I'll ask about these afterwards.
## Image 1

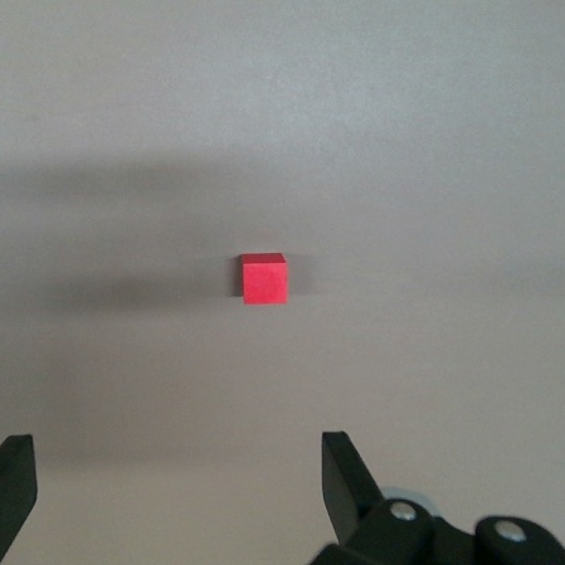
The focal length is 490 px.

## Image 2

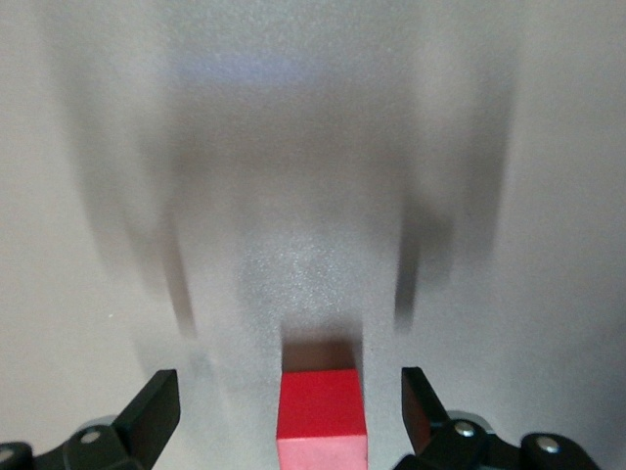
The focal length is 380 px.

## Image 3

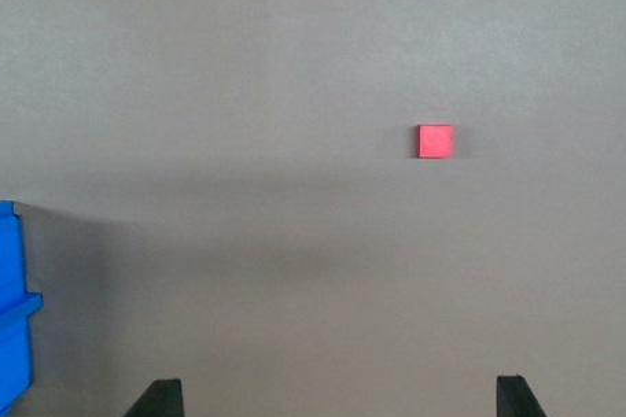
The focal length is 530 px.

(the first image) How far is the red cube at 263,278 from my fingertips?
24.3 centimetres

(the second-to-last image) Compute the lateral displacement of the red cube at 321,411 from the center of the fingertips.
1.3 centimetres right

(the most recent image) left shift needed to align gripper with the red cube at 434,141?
No

